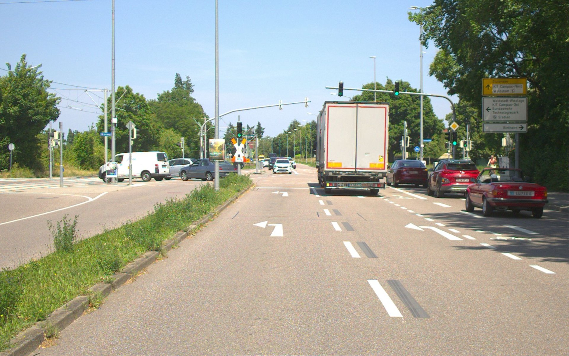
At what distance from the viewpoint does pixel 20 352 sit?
7455 mm

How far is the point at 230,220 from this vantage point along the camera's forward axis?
2483cm

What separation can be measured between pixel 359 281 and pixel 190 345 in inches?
187

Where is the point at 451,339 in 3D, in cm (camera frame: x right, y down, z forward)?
(145, 141, 872)

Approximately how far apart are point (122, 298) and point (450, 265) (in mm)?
5709

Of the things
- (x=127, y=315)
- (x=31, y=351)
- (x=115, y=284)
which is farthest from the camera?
(x=115, y=284)

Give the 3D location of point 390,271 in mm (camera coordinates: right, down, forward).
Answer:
(1493, 1332, 14006)

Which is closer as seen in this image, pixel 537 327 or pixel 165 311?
pixel 537 327

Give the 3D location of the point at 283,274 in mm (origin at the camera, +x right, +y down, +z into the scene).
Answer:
(8, 1308, 13376)

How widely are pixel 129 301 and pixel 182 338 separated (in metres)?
2.26

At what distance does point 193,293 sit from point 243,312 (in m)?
1.51

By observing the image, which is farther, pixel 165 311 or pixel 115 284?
pixel 115 284

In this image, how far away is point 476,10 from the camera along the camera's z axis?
44.2 metres

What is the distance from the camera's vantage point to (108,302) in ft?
33.6

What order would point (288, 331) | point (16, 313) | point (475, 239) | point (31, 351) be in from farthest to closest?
point (475, 239) > point (288, 331) > point (16, 313) > point (31, 351)

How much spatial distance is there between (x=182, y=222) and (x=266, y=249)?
2708 mm

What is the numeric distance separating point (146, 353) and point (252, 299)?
3175 millimetres

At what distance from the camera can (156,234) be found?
17.4 meters

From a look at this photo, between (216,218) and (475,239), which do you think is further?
(216,218)

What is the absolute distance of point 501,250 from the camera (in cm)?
1780

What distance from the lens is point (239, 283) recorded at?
40.7ft

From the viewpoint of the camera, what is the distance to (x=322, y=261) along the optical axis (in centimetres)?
1528

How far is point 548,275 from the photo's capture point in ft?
45.4
